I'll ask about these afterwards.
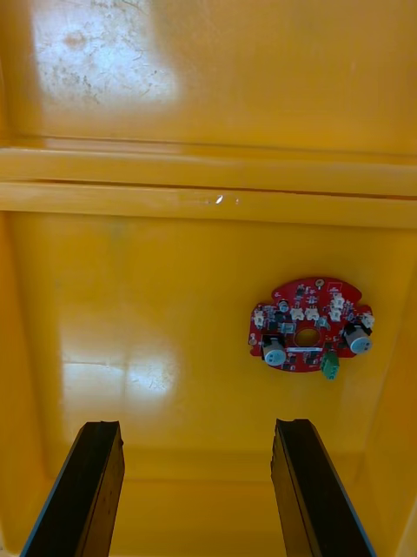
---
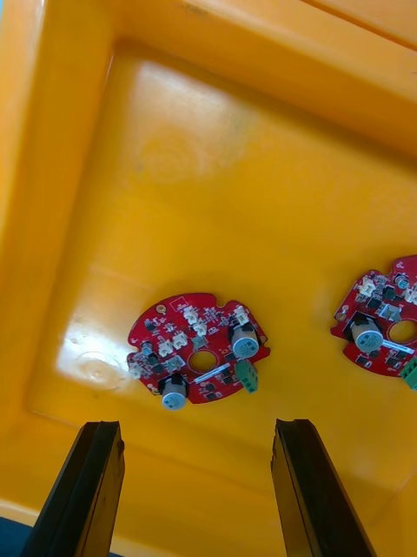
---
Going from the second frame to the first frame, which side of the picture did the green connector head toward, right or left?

right

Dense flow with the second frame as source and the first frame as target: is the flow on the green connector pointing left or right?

right

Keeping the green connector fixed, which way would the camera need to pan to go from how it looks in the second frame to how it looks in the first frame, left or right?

left

